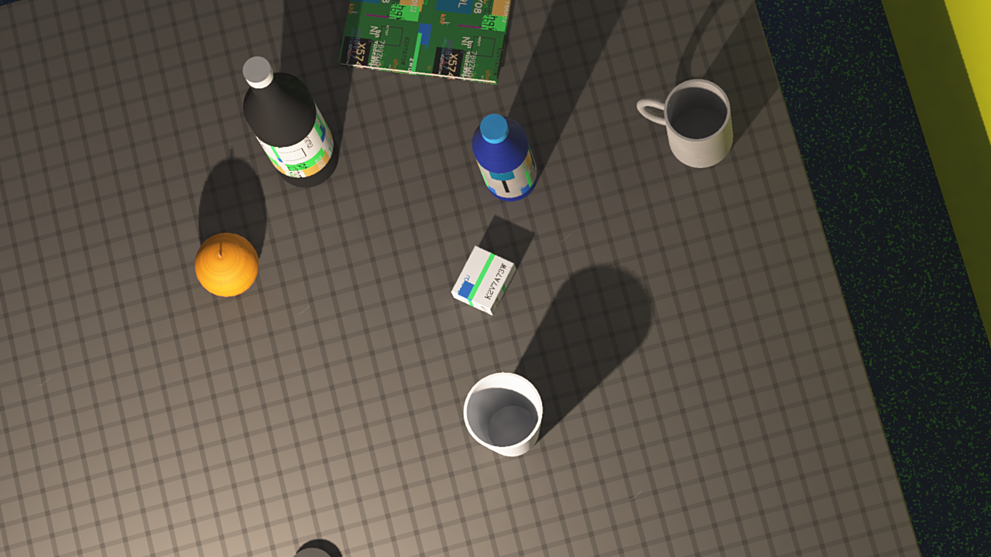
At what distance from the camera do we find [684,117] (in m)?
3.27

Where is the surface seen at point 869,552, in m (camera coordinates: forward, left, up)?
(3.112, -0.410, -0.301)

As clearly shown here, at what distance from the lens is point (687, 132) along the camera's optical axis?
3261 millimetres

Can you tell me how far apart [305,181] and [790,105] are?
958 millimetres

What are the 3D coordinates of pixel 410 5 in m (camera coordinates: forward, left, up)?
(3.335, 0.100, 0.322)

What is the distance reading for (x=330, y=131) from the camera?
327.3 centimetres

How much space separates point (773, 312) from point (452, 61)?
48.0 centimetres

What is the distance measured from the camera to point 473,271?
3.22 meters

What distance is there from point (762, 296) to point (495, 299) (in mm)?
302

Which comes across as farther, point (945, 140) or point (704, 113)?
point (945, 140)

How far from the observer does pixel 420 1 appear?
131.31 inches

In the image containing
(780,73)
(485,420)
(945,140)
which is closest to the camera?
(485,420)

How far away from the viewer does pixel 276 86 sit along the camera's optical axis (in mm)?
3059

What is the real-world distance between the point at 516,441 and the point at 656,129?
39.9 centimetres

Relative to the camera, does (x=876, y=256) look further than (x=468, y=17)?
Yes

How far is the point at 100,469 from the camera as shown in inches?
127.48

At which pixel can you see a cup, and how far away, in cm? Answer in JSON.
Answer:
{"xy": [504, 413], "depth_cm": 319.7}

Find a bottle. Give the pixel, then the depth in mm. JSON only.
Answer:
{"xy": [505, 158], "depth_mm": 3138}

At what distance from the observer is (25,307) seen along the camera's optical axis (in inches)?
129.96
